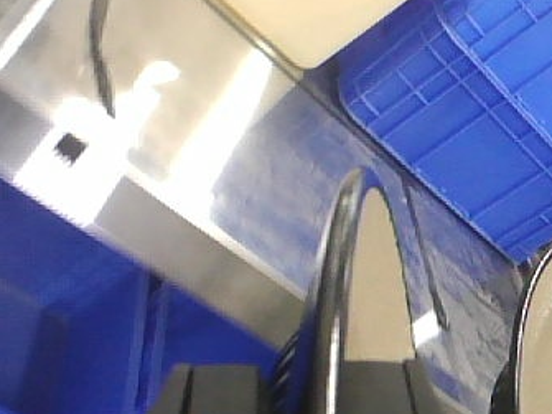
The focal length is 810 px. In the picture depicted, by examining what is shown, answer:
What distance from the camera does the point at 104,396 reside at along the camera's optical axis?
2.966 ft

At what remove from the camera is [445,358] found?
2.426ft

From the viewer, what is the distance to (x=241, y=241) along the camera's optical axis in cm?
60.8

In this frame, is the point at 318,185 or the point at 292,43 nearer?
the point at 318,185

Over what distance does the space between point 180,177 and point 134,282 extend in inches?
17.72

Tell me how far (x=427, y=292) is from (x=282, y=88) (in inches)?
10.64

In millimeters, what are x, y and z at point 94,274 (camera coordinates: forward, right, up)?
(1039, -231, -86)

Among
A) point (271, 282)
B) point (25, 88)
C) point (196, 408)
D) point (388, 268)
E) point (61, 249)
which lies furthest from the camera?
point (61, 249)

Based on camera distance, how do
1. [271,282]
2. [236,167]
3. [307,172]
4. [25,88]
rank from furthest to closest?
1. [307,172]
2. [236,167]
3. [271,282]
4. [25,88]

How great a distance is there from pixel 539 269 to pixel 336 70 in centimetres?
70.3

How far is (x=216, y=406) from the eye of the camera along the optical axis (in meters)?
0.104

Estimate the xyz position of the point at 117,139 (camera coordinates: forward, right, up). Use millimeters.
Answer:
(561, -109, 46)

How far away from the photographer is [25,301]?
1039mm

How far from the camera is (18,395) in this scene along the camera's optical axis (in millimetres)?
944

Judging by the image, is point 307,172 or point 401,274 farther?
point 307,172

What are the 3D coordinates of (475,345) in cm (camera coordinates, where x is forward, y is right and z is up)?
(83.2, 20.6, -14.3)

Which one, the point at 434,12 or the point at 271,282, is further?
the point at 434,12

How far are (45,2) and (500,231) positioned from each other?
0.711 meters

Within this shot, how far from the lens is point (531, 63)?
2.894 ft

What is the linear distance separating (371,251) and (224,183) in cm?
46.6

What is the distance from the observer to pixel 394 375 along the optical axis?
11.1 cm

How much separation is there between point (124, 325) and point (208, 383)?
88.9cm

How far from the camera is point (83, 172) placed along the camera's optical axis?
0.528 metres
